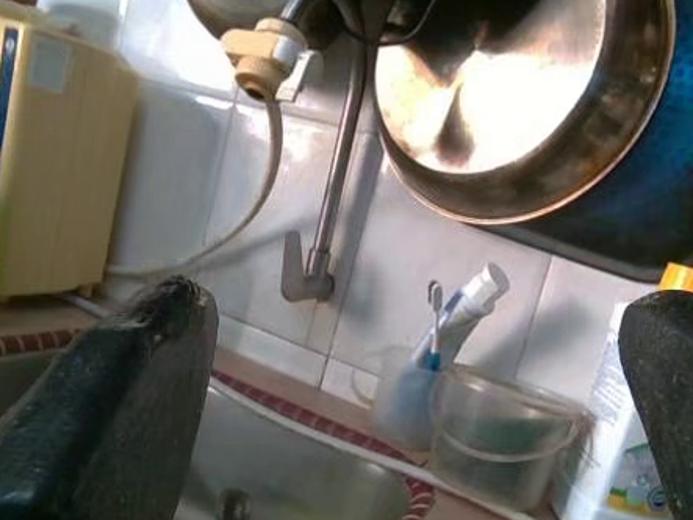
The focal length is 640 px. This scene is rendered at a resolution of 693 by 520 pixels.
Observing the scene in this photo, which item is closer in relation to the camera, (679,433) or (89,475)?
(89,475)

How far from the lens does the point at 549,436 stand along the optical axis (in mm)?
481

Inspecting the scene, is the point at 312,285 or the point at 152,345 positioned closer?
the point at 152,345

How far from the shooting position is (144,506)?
0.073 metres

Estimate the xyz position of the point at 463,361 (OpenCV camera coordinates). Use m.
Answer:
(0.118, 0.101, 0.623)

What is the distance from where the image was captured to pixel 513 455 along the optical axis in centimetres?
48.3

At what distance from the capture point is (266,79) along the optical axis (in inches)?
18.84

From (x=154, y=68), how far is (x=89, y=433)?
800 mm

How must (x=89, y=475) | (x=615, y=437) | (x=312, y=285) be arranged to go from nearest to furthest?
(x=89, y=475)
(x=615, y=437)
(x=312, y=285)

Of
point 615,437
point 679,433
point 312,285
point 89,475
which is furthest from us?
point 312,285

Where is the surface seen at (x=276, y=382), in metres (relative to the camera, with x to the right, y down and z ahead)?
(-0.075, 0.132, 0.676)

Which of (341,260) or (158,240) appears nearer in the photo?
(341,260)

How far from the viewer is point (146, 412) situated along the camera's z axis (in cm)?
7.1

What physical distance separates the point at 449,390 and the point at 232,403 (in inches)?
9.19

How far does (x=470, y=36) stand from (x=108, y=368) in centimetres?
53.7

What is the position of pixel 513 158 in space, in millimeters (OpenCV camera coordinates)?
(138, -83, 514)

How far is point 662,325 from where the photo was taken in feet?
0.290

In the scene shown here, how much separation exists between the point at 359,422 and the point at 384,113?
30.3 cm

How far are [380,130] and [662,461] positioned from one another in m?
0.549

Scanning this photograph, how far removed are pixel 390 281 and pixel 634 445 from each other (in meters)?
0.284

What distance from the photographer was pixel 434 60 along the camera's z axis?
567 mm

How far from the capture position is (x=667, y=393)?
87 mm

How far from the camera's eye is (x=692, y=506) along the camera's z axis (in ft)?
0.265
